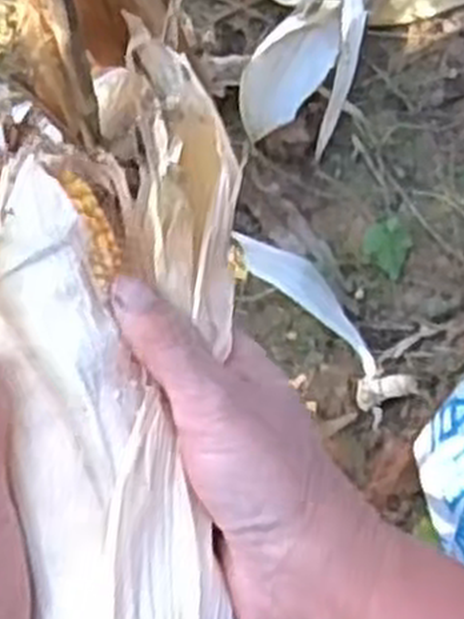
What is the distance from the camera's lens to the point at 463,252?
837 millimetres

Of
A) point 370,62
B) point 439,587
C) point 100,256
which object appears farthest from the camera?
point 370,62

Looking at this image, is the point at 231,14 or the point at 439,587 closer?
the point at 439,587

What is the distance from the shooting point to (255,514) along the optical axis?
322 mm

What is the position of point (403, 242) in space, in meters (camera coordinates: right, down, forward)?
(0.136, -0.054, 0.828)

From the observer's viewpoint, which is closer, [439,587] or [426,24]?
[439,587]

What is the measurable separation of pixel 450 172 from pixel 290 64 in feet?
0.533

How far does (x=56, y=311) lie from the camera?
33.6 centimetres

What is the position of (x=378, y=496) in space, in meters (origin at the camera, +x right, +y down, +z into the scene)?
(0.111, 0.142, 0.796)

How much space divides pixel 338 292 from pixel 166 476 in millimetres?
512

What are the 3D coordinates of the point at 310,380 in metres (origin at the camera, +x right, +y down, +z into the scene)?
(0.061, 0.056, 0.820)

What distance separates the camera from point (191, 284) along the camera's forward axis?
0.358 m

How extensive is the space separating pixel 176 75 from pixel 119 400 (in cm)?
11.3

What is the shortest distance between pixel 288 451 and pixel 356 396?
1.606 feet

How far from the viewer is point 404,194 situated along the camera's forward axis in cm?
86.7

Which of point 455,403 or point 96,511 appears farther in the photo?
point 455,403

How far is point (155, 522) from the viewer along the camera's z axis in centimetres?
33.5

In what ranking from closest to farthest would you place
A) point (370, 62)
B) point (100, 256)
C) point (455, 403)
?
point (100, 256) → point (455, 403) → point (370, 62)

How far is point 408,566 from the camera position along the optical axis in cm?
31.7

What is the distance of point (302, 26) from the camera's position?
2.878 ft

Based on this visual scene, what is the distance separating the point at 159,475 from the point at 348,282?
0.521 meters

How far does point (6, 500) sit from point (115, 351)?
0.195 ft

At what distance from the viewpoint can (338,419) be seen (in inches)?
31.85
